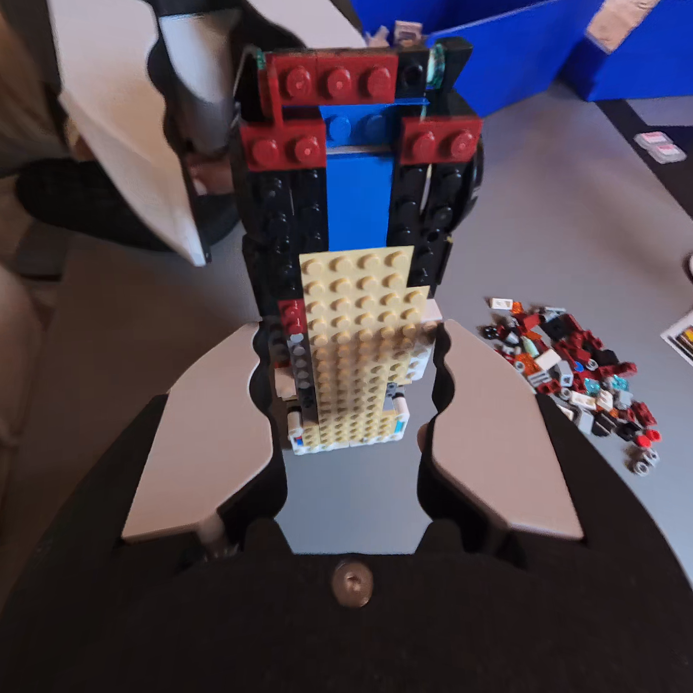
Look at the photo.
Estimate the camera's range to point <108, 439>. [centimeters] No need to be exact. 20 cm.
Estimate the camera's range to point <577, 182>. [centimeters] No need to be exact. 35 cm.
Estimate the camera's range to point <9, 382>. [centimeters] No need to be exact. 20 cm.
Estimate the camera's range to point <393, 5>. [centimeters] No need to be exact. 42 cm.
